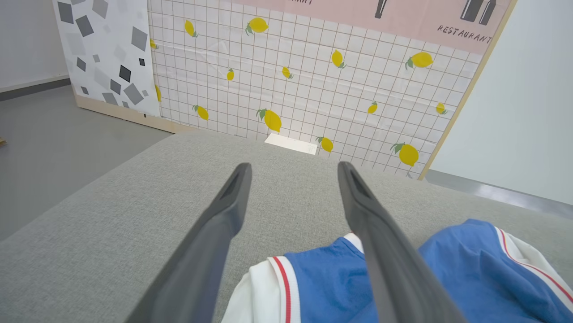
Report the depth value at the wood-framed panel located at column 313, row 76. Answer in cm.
Its depth is about 85.0 centimeters.

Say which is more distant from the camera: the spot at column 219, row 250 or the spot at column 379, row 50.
The spot at column 379, row 50 is further away.

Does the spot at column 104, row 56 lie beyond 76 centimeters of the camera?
Yes

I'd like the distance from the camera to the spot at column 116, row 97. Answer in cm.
About 112.4 centimeters from the camera.

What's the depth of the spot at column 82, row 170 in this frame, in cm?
Around 83.1 centimeters.

